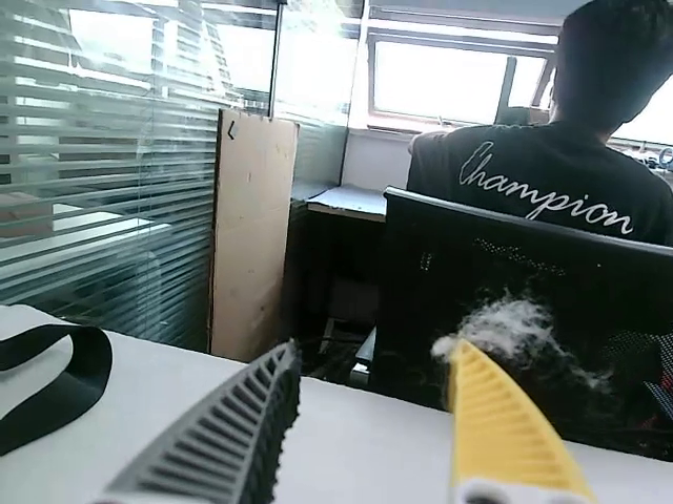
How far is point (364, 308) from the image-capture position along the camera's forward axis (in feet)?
6.637

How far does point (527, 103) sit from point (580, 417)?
177.0cm

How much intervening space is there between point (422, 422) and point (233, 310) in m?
0.759

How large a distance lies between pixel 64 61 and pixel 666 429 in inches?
35.92

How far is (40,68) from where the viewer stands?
0.595 metres

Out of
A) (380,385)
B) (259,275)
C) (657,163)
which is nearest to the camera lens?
(380,385)

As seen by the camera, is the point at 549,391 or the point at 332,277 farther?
the point at 332,277

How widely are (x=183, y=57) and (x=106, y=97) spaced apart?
193mm

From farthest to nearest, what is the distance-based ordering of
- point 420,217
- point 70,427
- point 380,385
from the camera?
point 380,385 → point 420,217 → point 70,427

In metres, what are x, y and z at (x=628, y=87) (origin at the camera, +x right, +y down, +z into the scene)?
(0.412, -0.235, 0.673)

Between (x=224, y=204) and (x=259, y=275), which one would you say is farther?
(x=259, y=275)

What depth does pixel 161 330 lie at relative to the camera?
92.0cm

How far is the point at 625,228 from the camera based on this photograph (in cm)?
69.1

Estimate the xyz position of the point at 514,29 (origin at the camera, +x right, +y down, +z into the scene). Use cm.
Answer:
(69.9, -88.1, 187.7)

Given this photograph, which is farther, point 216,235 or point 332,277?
point 332,277

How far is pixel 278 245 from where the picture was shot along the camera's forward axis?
4.409 feet

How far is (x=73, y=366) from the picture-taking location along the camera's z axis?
0.444 meters

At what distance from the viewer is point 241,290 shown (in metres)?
1.142

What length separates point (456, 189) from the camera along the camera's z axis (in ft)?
2.527

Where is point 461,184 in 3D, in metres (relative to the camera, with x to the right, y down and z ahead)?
(0.200, -0.111, 0.767)

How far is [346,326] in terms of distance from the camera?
2.047 metres

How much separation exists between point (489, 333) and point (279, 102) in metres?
0.873

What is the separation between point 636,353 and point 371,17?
180.7 centimetres
